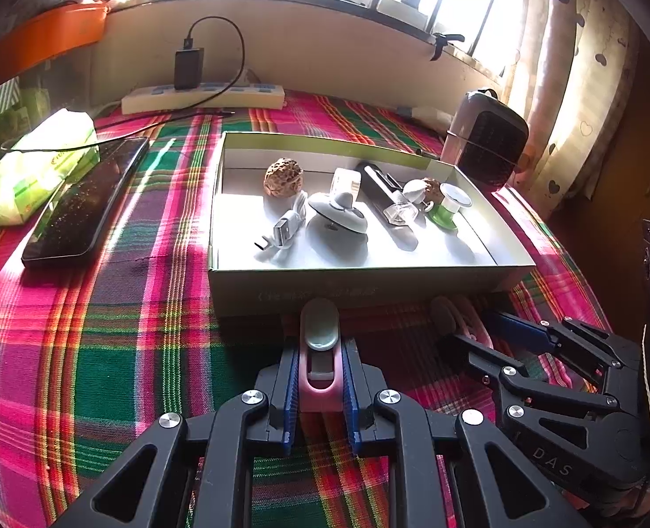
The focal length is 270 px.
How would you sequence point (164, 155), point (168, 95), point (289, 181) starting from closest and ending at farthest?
point (289, 181) → point (164, 155) → point (168, 95)

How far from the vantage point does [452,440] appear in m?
0.061

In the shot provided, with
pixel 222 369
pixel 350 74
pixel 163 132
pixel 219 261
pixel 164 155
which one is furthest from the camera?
pixel 350 74

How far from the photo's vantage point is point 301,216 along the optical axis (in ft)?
0.620

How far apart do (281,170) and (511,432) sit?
0.646 ft

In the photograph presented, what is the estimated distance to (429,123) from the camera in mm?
470

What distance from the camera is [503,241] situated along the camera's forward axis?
0.214 meters

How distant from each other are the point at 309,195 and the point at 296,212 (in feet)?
0.163

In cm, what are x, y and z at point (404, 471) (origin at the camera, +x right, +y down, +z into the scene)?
(1.9, 4.8, 4.8)

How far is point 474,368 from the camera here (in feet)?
0.387

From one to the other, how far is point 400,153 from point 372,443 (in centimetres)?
24.7

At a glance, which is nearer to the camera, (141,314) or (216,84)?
(141,314)

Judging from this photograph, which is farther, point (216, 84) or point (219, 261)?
point (216, 84)

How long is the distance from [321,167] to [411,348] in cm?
17.2

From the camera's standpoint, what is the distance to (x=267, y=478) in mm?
84

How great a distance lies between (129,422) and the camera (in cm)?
8.1

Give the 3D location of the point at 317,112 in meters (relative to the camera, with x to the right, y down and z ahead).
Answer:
(-0.010, -0.245, 0.389)

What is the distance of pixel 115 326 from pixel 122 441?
59 millimetres

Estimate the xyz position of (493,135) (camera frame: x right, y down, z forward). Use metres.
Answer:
(0.219, -0.168, 0.273)

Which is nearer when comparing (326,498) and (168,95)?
(326,498)

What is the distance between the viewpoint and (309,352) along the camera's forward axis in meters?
0.107

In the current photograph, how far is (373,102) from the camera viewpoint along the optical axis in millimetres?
513

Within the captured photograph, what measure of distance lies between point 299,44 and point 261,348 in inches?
20.72
